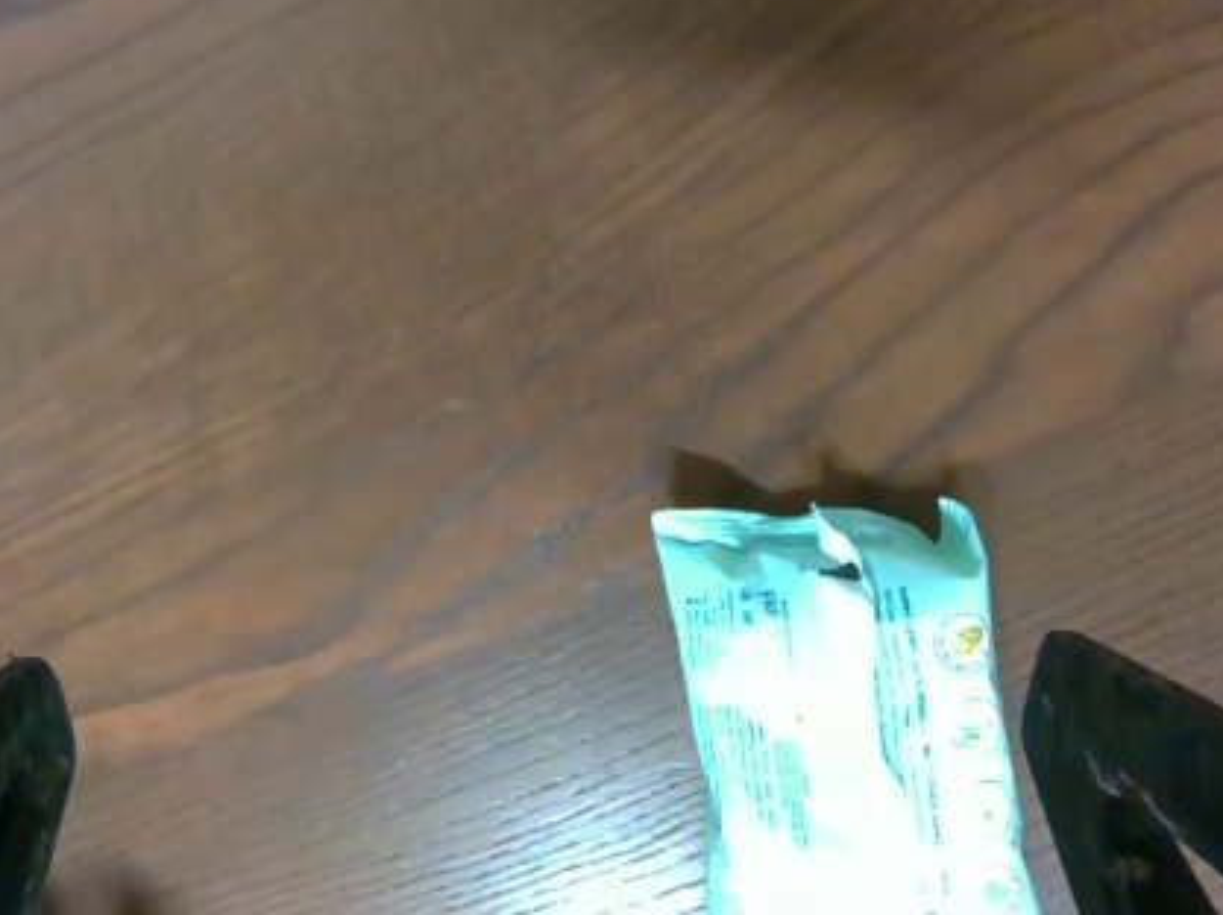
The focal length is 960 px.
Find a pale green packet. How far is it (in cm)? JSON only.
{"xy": [831, 608], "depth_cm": 21.8}
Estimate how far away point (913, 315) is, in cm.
24.0
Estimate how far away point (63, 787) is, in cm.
9.6
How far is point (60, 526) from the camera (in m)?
0.307
